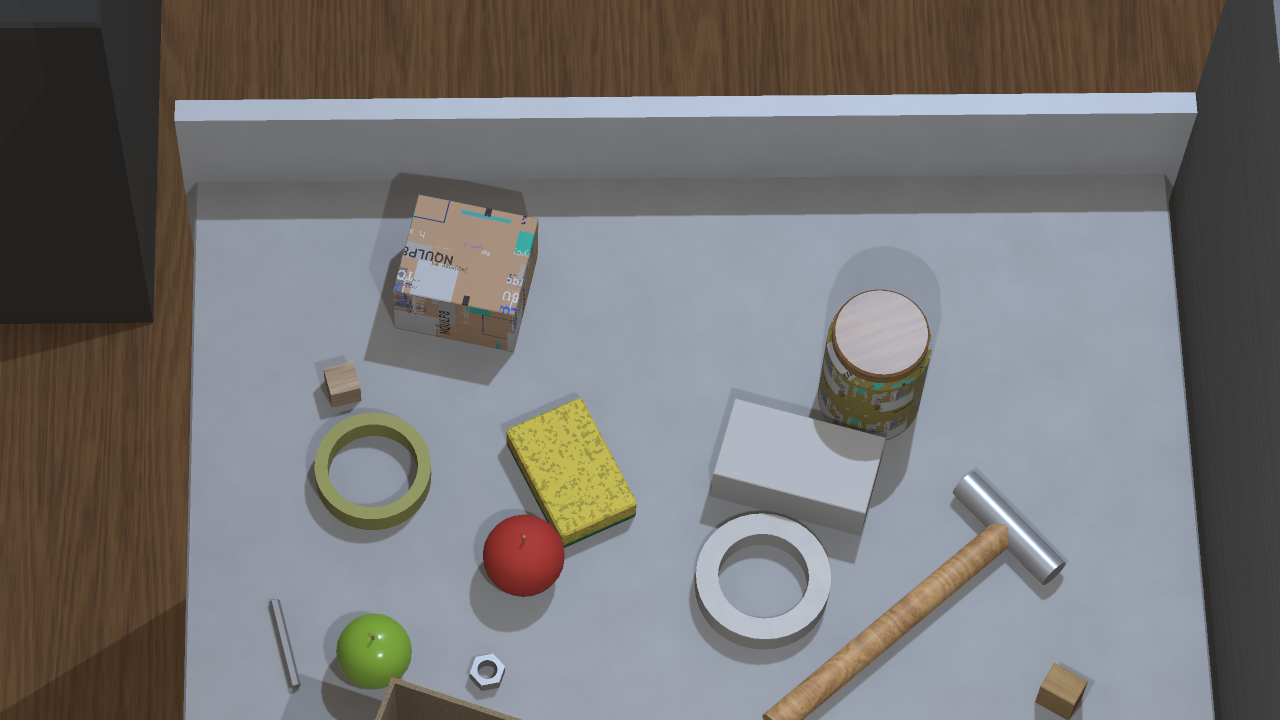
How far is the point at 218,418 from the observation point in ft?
11.476

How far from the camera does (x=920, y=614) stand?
11.220 feet

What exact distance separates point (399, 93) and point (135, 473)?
550mm

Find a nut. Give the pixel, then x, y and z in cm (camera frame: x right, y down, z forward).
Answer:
(487, 662), at (-12.6, 25.1, 340.3)

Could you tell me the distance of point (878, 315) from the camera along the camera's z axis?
3.410m

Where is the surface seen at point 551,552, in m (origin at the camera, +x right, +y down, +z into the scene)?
(-0.073, 0.159, 3.396)

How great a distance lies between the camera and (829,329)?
3.425 m

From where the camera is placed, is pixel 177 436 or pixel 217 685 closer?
pixel 217 685

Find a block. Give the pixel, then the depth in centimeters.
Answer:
(1061, 691), 337.5 centimeters

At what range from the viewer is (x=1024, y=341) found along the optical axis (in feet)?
11.654

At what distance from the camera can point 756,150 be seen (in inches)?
140.38

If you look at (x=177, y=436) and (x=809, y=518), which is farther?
(x=177, y=436)

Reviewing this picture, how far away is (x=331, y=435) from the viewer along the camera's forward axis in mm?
3468

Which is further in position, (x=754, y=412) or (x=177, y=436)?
(x=177, y=436)

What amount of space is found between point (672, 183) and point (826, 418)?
0.263 m

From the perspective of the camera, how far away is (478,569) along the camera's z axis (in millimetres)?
3447

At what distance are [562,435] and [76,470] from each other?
3.781ft

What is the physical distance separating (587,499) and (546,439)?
65 millimetres

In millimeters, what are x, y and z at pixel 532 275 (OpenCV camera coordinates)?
(-93, -73, 3558)
